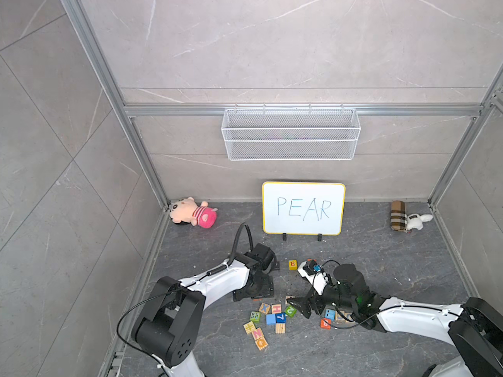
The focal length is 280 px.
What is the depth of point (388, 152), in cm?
108.2
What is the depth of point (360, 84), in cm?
88.8
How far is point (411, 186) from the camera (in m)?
1.216
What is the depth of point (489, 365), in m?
0.436
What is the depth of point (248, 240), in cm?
86.2
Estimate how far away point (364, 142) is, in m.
1.049
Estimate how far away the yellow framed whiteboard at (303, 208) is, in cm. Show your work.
Opposite edges: (303, 181), (303, 234)
Physical span ~ 20.4 cm
Apparent span = 234 - 181 = 53 px
Distance from the camera = focal length * physical span / apparent span = 280 * 20.4 / 53 = 107.8 cm
